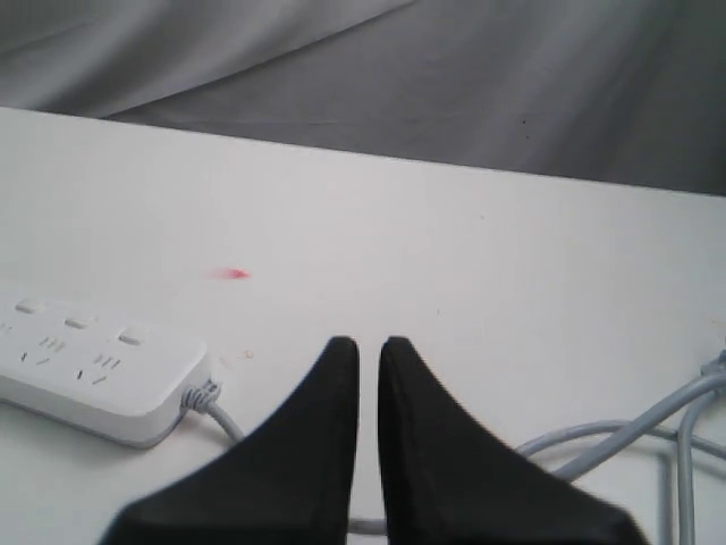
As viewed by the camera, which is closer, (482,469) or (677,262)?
(482,469)

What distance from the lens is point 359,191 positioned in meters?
0.625

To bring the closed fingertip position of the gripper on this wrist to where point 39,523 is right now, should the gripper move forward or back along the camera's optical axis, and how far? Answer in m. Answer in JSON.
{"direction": "forward", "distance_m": 0.163}

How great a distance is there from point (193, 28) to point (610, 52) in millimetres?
802

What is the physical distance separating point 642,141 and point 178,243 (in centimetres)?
93.3

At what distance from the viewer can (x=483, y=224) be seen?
0.572 metres

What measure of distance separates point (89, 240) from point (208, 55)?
0.758 metres

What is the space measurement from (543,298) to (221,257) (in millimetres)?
281

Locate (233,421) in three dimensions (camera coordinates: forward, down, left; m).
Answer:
(0.334, 0.103, 0.077)

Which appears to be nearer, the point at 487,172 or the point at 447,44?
the point at 487,172

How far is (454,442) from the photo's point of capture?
0.248ft

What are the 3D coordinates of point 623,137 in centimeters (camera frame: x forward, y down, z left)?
(109.3, -21.4, -50.6)

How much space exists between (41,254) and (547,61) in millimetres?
918

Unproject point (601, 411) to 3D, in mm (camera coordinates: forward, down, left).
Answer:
(367, 106, -156)

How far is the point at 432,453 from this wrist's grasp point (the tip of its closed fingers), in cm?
4.9

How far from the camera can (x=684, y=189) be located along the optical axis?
111.3 centimetres

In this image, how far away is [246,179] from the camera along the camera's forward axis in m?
0.637

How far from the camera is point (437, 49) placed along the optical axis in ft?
3.552

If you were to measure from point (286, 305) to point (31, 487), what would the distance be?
0.663 feet

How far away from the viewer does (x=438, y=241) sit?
54.0cm

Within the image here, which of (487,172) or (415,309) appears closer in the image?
(415,309)

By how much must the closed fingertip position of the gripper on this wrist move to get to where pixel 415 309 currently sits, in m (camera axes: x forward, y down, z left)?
(0.327, 0.015, -0.041)

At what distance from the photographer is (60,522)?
0.933ft

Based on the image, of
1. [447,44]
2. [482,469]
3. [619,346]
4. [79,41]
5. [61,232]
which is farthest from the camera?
[79,41]

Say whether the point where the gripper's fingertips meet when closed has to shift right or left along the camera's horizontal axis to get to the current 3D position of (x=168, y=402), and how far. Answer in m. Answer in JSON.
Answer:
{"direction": "left", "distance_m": 0.110}

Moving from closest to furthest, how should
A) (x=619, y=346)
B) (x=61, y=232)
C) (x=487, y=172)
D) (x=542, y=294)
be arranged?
(x=619, y=346) → (x=542, y=294) → (x=61, y=232) → (x=487, y=172)

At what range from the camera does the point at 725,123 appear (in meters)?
1.035
